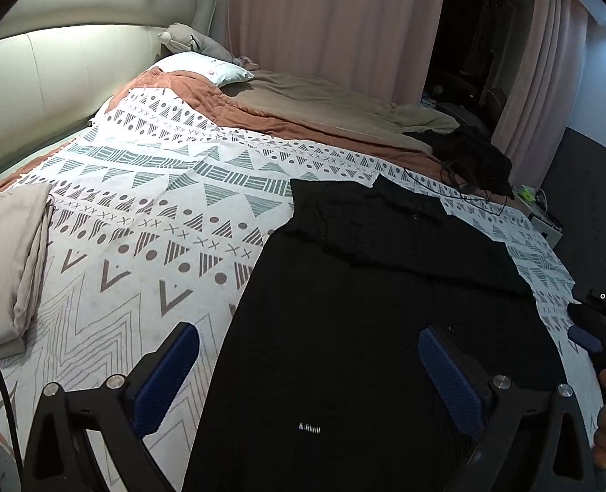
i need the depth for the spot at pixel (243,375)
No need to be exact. 20 cm.
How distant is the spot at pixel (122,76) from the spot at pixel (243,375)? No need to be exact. 116 cm.
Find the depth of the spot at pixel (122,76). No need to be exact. 72 cm.
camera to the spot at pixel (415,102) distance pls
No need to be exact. 129 cm.
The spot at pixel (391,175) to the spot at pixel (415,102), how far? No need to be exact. 95 cm.
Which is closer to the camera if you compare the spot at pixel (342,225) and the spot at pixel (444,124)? The spot at pixel (342,225).
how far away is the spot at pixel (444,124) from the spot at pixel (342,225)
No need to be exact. 109 cm.
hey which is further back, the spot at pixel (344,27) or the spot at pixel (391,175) The spot at pixel (344,27).
